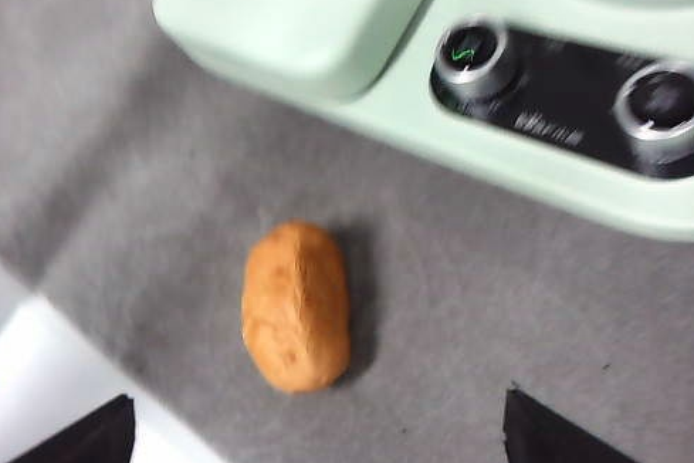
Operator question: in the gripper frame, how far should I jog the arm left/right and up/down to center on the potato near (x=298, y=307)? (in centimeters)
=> It's 1.0 centimeters to the left and 6.8 centimeters down.
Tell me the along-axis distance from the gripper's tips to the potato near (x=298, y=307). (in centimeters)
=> 19.1 centimeters from the fingertips.
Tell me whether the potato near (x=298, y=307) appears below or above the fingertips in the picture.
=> The potato near (x=298, y=307) appears above the fingertips in the picture.
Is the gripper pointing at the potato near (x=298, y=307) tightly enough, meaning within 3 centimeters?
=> no
